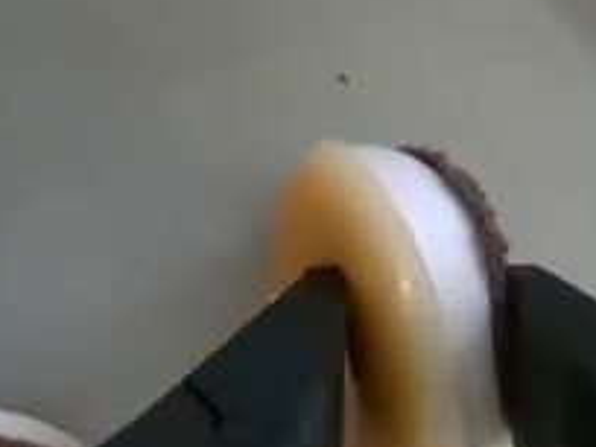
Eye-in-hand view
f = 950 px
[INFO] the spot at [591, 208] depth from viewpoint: 170 mm
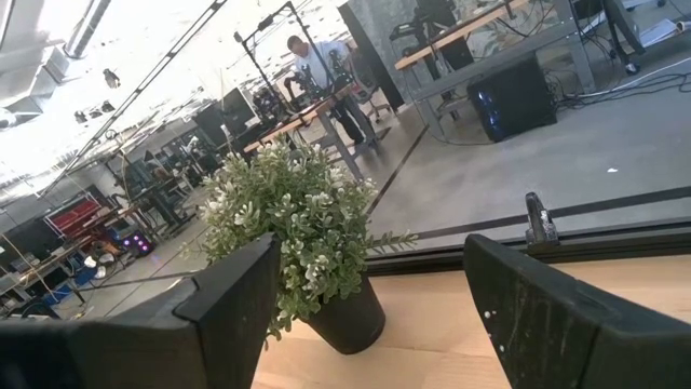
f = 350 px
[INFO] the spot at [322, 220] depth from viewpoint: 290 mm
